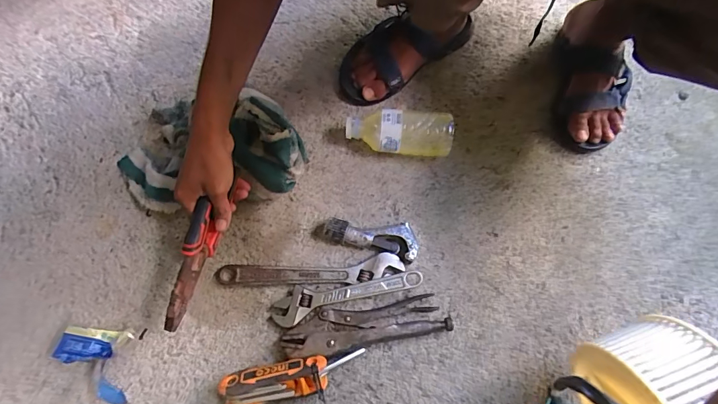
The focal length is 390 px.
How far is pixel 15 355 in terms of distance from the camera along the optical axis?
0.513m

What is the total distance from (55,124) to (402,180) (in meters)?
0.528

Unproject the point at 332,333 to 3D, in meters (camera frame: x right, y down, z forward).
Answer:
(-0.033, 0.169, 0.510)

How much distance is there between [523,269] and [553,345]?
0.104 m

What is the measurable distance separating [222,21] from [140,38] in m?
0.305

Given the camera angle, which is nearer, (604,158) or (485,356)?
(485,356)

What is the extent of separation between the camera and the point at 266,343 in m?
0.519

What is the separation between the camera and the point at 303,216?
1.862 ft

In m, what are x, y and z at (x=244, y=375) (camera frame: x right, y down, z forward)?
(-0.137, 0.207, 0.475)

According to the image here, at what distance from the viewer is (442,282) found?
1.786 feet

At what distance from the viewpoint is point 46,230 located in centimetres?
55.6

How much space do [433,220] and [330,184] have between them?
16.0 centimetres

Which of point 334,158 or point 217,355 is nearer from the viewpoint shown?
point 217,355

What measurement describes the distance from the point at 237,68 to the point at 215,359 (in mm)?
363

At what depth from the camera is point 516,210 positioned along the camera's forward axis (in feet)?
1.886

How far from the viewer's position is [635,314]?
53.2 cm

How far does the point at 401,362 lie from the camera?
51.3 centimetres

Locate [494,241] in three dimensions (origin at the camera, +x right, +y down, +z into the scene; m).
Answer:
(0.195, 0.057, 0.561)

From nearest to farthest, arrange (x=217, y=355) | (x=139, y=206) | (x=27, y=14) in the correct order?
(x=217, y=355)
(x=139, y=206)
(x=27, y=14)

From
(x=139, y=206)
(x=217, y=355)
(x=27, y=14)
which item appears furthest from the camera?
(x=27, y=14)

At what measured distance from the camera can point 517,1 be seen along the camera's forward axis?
1.976 ft

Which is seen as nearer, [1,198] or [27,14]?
[1,198]

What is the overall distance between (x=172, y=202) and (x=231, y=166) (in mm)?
136
